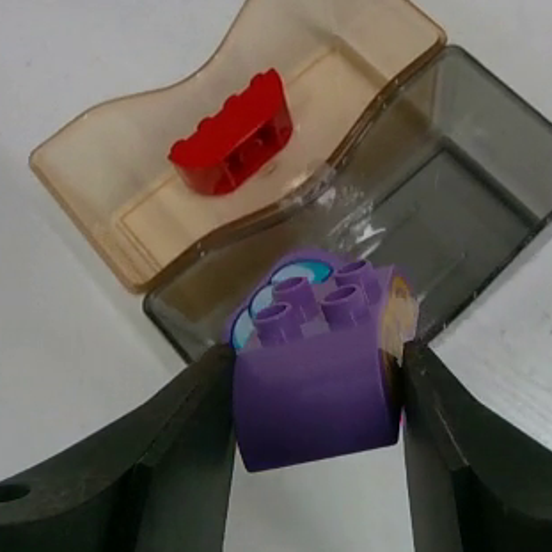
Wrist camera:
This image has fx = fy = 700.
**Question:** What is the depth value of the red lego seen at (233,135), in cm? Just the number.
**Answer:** 30.8

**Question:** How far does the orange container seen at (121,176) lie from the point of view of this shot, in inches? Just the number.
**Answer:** 12.9

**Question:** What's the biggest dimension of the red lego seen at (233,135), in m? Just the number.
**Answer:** 0.058

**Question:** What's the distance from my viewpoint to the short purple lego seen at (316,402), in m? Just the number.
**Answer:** 0.128

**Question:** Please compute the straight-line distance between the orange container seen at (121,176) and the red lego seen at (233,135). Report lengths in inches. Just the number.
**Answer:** 2.4

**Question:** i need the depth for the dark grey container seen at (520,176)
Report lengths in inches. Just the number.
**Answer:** 12.0

